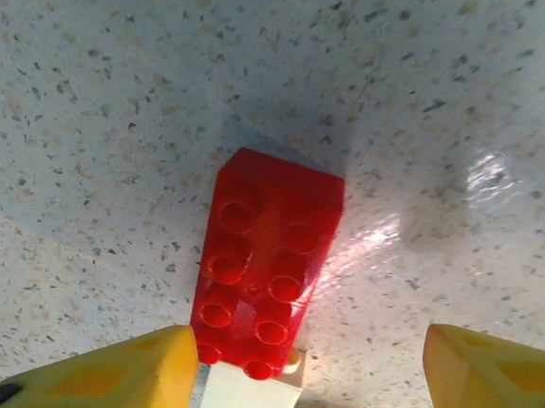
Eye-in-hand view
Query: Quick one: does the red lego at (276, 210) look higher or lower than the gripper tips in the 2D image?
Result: higher
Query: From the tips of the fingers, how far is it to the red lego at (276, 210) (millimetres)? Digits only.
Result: 35
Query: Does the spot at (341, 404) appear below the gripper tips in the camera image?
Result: yes
